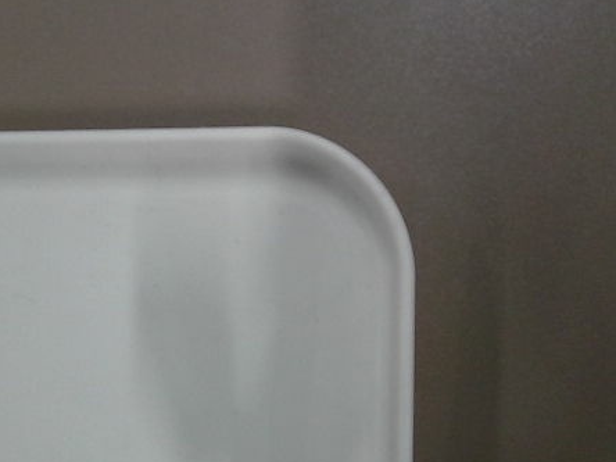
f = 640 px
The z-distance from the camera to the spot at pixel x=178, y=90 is 0.171m.
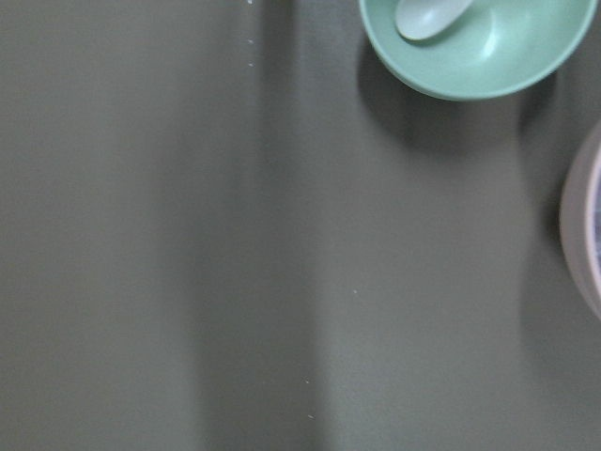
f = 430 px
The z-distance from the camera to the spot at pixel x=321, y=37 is 0.317m.
